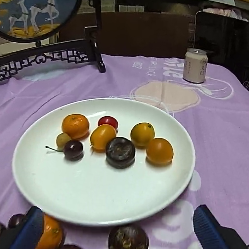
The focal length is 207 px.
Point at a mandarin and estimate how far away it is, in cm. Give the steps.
Position in the image: (74, 126)
Endpoints: (61, 127), (89, 127)
Size in pixels = 89 - 61 = 28 px
True size ≈ 4.4 cm
Depth = focal length * true size / size in pixels = 207 * 4.4 / 28 = 32.5 cm
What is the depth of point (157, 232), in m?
0.219
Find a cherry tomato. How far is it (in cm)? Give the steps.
Position in the image: (108, 121)
Endpoints: (98, 119), (118, 125)
Size in pixels = sqrt((118 - 98)^2 + (125 - 119)^2) = 21 px
True size ≈ 3.2 cm
Depth = focal length * true size / size in pixels = 207 * 3.2 / 21 = 31.5 cm
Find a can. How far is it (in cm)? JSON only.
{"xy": [195, 66], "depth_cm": 49.7}
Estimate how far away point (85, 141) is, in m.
0.330
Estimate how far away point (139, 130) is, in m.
0.298
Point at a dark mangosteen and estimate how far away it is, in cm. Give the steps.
Position in the image: (120, 151)
Endpoints: (120, 137), (120, 169)
Size in pixels = 169 - 137 = 32 px
True size ≈ 4.5 cm
Depth = focal length * true size / size in pixels = 207 * 4.5 / 32 = 29.1 cm
